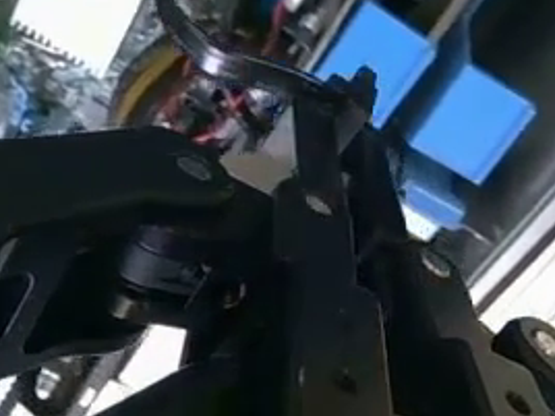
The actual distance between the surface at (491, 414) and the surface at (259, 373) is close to 2.5 centimeters.
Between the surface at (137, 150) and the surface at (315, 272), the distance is 2.9 centimeters.
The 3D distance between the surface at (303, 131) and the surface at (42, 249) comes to 5.4 centimeters.
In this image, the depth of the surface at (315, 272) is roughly 9.9 centimeters.
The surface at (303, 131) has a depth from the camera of 13.4 centimeters.
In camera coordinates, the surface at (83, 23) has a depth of 34.6 centimeters.
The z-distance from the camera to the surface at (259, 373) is 8.8 centimeters.
